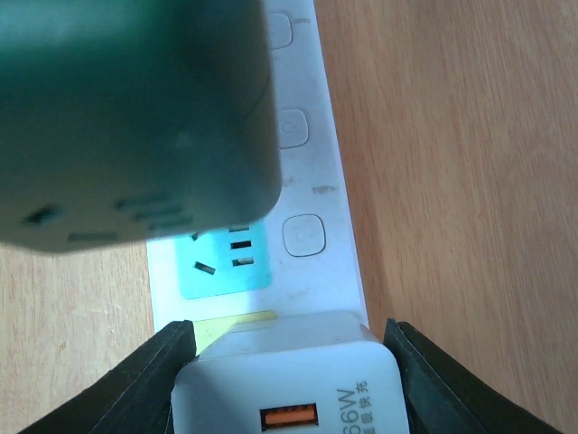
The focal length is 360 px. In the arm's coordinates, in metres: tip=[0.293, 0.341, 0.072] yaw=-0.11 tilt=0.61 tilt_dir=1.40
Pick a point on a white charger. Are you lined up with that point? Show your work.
White charger: pixel (303, 374)
Spot straight below the gripper: (288, 340)
Gap right in the picture ~ 0.002 m
Gap up in the picture ~ -0.003 m
Picture right, in the arm's axes = (cos(yaw), sin(yaw)) = (cos(-0.11), sin(-0.11)) = (0.994, -0.110)
Picture up, in the arm's axes = (-sin(yaw), cos(yaw)) = (0.110, 0.994)
Move = gap right * picture right + gap up * picture up = 0.002 * (0.994, -0.110) + (-0.003) * (0.110, 0.994) = (0.002, -0.003) m
Goal = tip + move = (0.293, 0.341) + (0.002, -0.003) = (0.295, 0.338) m
Distance to move = sqrt(0.002**2 + (-0.003)**2) = 0.004 m
Lined up (within 0.02 m)? 0.004 < 0.02, so yes
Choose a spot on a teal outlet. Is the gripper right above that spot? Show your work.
Teal outlet: pixel (223, 261)
Spot straight below the gripper: (288, 340)
Gap right in the picture ~ -0.023 m
Gap up in the picture ~ 0.022 m
Picture right, in the arm's axes = (cos(yaw), sin(yaw)) = (cos(-0.11), sin(-0.11)) = (0.994, -0.110)
Picture up, in the arm's axes = (-sin(yaw), cos(yaw)) = (0.110, 0.994)
Move = gap right * picture right + gap up * picture up = -0.023 * (0.994, -0.110) + 0.022 * (0.110, 0.994) = (-0.020, 0.024) m
Goal = tip + move = (0.293, 0.341) + (-0.020, 0.024) = (0.273, 0.365) m
Distance to move = sqrt((-0.020)**2 + 0.024**2) = 0.031 m
Lined up (within 0.02 m)? 0.031 >= 0.02, so no
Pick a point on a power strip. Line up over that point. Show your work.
Power strip: pixel (303, 257)
Spot straight below the gripper: (288, 340)
Gap right in the picture ~ 0.006 m
Gap up in the picture ~ 0.024 m
Picture right, in the arm's axes = (cos(yaw), sin(yaw)) = (cos(-0.11), sin(-0.11)) = (0.994, -0.110)
Picture up, in the arm's axes = (-sin(yaw), cos(yaw)) = (0.110, 0.994)
Move = gap right * picture right + gap up * picture up = 0.006 * (0.994, -0.110) + 0.024 * (0.110, 0.994) = (0.009, 0.023) m
Goal = tip + move = (0.293, 0.341) + (0.009, 0.023) = (0.302, 0.364) m
Distance to move = sqrt(0.009**2 + 0.023**2) = 0.025 m
Lined up before the move (within 0.02 m)? 0.025 >= 0.02, so no
